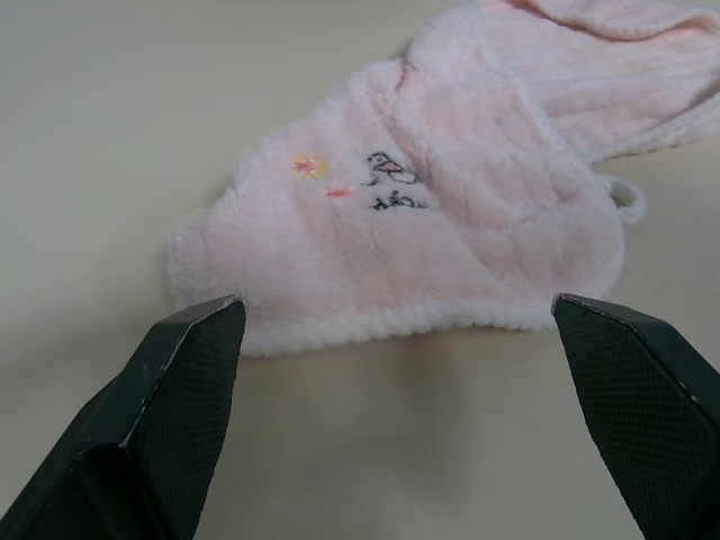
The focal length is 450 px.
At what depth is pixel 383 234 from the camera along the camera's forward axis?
15.9 centimetres

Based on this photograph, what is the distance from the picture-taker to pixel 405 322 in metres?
0.141

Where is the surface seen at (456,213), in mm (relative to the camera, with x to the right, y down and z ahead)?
(39, -24, 180)

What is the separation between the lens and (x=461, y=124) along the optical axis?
227 millimetres

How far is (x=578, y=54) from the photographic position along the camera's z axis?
0.980 feet

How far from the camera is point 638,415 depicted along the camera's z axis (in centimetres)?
7.1

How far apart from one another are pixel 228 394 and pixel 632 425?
0.073m

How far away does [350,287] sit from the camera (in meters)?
0.147

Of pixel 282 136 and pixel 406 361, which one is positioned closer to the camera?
pixel 406 361

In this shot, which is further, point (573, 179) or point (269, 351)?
point (573, 179)

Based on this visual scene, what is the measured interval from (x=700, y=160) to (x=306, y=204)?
0.679ft

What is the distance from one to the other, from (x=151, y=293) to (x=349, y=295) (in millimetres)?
64

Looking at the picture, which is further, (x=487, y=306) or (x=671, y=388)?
(x=487, y=306)

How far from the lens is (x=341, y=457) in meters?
0.111

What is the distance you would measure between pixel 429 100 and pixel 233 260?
5.95 inches

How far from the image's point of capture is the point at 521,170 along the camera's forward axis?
20.4 centimetres

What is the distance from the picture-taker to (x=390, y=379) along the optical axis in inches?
5.13

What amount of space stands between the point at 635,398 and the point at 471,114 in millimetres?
193

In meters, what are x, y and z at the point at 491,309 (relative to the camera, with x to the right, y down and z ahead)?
(0.043, 0.013, 0.146)

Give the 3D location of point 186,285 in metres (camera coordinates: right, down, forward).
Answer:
(-0.057, 0.004, 0.143)

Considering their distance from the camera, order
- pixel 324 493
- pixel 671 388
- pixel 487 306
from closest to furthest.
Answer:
pixel 671 388
pixel 324 493
pixel 487 306

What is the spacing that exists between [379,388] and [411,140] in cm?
13.1

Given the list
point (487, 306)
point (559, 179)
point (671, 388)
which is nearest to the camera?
point (671, 388)
